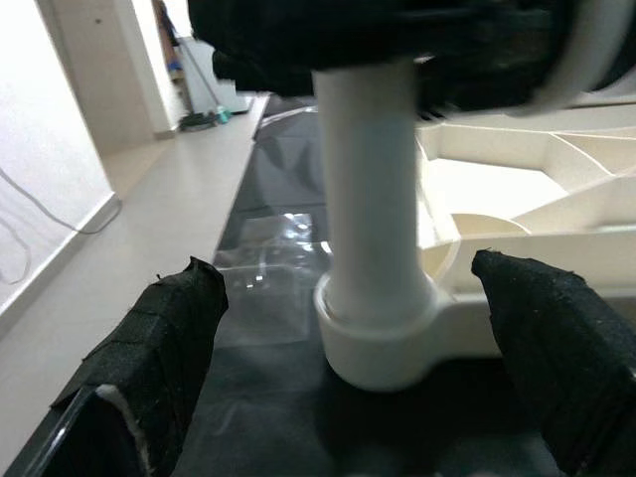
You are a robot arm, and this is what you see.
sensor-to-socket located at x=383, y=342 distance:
16 cm.
